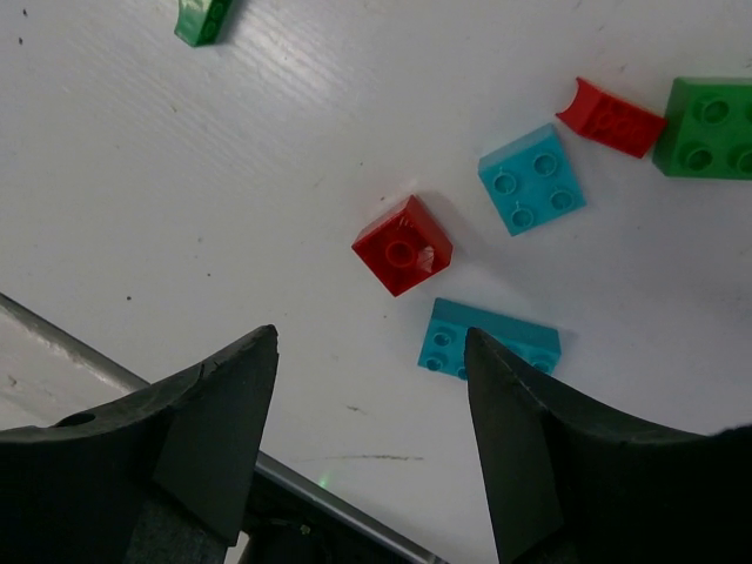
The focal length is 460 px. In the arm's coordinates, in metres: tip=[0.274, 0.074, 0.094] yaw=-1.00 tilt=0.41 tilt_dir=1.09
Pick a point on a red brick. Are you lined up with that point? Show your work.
Red brick: pixel (402, 244)
Going straight down, the gripper lands at: (405, 250)
Gap right in the picture ≈ -0.001 m
Gap up in the picture ≈ 0.002 m
Picture right, in the arm's axes = (cos(yaw), sin(yaw)) = (cos(-1.00), sin(-1.00)) = (0.540, -0.841)
Picture up, in the arm's axes = (-sin(yaw), cos(yaw)) = (0.841, 0.540)
Move = gap right * picture right + gap up * picture up = -0.001 * (0.540, -0.841) + 0.002 * (0.841, 0.540) = (0.001, 0.002) m
Goal = tip + move = (0.274, 0.074) + (0.001, 0.002) = (0.275, 0.076) m
Length of the move = sqrt(0.001^2 + 0.002^2) = 0.002 m
Lined up (within 0.02 m)? 0.002 < 0.02, so yes
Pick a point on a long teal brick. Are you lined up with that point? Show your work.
Long teal brick: pixel (495, 323)
Going straight down, the gripper lands at: (405, 250)
Gap right in the picture ≈ 0.043 m
Gap up in the picture ≈ -0.042 m
Picture right, in the arm's axes = (cos(yaw), sin(yaw)) = (cos(-1.00), sin(-1.00)) = (0.540, -0.841)
Picture up, in the arm's axes = (-sin(yaw), cos(yaw)) = (0.841, 0.540)
Move = gap right * picture right + gap up * picture up = 0.043 * (0.540, -0.841) + (-0.042) * (0.841, 0.540) = (-0.012, -0.059) m
Goal = tip + move = (0.274, 0.074) + (-0.012, -0.059) = (0.262, 0.015) m
Length of the move = sqrt((-0.012)^2 + (-0.059)^2) = 0.060 m
Lined up (within 0.02 m)? 0.060 >= 0.02, so no
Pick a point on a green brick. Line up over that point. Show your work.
Green brick: pixel (711, 127)
Going straight down, the gripper lands at: (405, 250)
Gap right in the picture ≈ 0.105 m
Gap up in the picture ≈ 0.058 m
Picture right, in the arm's axes = (cos(yaw), sin(yaw)) = (cos(-1.00), sin(-1.00)) = (0.540, -0.841)
Picture up, in the arm's axes = (-sin(yaw), cos(yaw)) = (0.841, 0.540)
Move = gap right * picture right + gap up * picture up = 0.105 * (0.540, -0.841) + 0.058 * (0.841, 0.540) = (0.105, -0.057) m
Goal = tip + move = (0.274, 0.074) + (0.105, -0.057) = (0.379, 0.017) m
Length of the move = sqrt(0.105^2 + (-0.057)^2) = 0.119 m
Lined up before moving (within 0.02 m)? 0.119 >= 0.02, so no
